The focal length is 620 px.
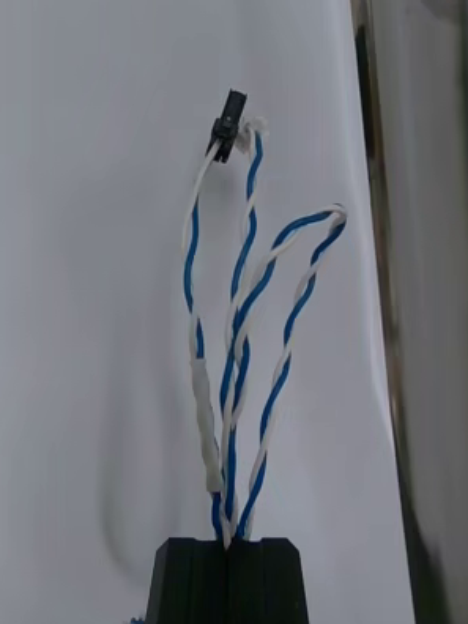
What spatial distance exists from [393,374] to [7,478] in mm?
98

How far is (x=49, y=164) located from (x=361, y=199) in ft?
0.23

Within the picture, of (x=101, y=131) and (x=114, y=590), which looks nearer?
(x=101, y=131)

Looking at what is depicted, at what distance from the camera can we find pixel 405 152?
133mm

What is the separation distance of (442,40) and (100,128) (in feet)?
0.24

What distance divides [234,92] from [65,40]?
3.8 centimetres

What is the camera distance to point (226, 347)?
0.495 feet

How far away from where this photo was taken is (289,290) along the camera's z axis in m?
0.15

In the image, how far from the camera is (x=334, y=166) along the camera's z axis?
5.54 inches

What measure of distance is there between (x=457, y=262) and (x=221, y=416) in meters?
0.07

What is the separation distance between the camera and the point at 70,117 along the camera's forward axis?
13.2 cm

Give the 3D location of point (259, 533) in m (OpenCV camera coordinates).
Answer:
(0.007, 0.057, 0.167)

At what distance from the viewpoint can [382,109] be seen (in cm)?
13.6

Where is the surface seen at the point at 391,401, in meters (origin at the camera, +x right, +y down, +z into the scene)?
(0.040, 0.022, 0.159)

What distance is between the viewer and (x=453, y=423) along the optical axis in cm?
14.4

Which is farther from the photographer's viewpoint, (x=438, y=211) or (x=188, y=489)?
(x=188, y=489)

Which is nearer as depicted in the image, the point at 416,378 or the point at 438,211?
the point at 438,211

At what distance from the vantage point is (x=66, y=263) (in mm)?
141

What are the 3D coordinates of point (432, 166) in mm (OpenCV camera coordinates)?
(41, -30, 127)

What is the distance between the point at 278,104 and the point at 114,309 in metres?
0.06

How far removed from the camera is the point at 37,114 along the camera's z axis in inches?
5.16
